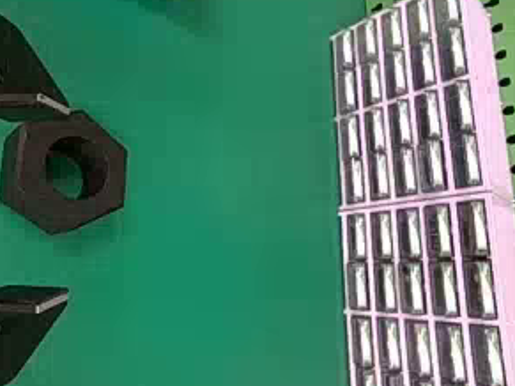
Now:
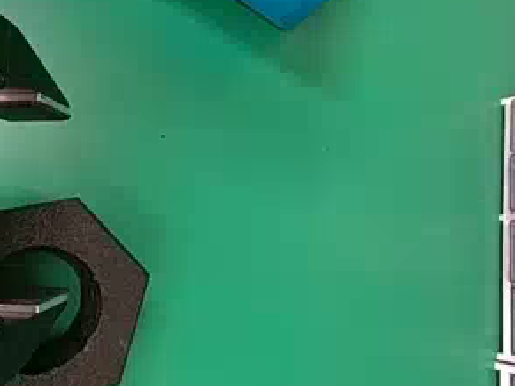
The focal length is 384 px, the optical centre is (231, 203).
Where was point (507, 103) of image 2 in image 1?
[333, 39]
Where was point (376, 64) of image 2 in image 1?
[238, 15]
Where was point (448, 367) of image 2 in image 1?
[307, 215]
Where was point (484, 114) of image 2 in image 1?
[318, 47]
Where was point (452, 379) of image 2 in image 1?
[309, 223]
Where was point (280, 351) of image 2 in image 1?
[200, 206]
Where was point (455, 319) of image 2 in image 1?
[309, 186]
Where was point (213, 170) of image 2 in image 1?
[141, 95]
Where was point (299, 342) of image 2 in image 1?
[211, 200]
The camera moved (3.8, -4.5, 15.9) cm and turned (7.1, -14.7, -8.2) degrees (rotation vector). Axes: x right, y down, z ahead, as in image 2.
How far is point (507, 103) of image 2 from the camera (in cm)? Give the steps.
Match in image 1: (333, 39)
Lens distortion: small
Corrected for the turn = (333, 39) rotated by (-7.1, 14.7, 8.2) degrees = (463, 102)
Shift in x = 463 - 507 = -44 px
Pixels from centre = 463 - 231 = 232 px
Depth = (focal length * move right - pixels from centre * move ahead) / shift = (384 * 3.8 - 232 * 15.9) / (-44) = (1459.2 - 3688.8) / (-44) = -2229.6 / (-44) = 50.7 cm
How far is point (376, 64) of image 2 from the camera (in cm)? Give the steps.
Match in image 1: (238, 15)
Lens distortion: small
Corrected for the turn = (238, 15) rotated by (-7.1, 14.7, 8.2) degrees = (360, 74)
Shift in x = 360 - 376 = -16 px
Pixels from centre = 360 - 231 = 129 px
Depth = (focal length * move right - pixels from centre * move ahead) / shift = (384 * 3.8 - 129 * 15.9) / (-16) = (1459.2 - 2051.1) / (-16) = -591.9 / (-16) = 37.0 cm
